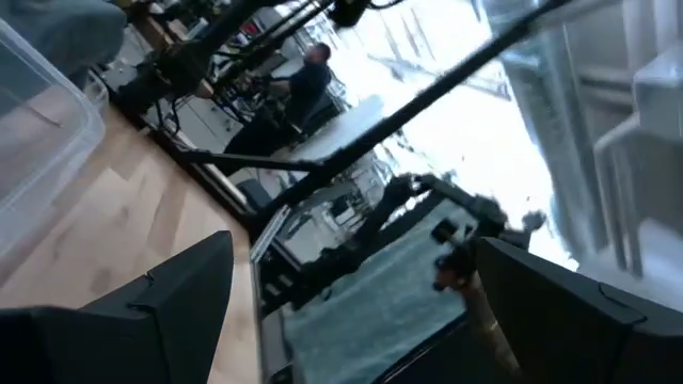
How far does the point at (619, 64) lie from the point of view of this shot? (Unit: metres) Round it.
2.32 metres

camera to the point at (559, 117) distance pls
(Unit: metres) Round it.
2.90 metres

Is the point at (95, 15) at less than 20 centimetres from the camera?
No

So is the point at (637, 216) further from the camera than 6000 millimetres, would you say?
No

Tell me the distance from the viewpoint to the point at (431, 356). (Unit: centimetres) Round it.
223 centimetres

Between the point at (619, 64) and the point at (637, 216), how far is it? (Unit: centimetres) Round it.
131 centimetres

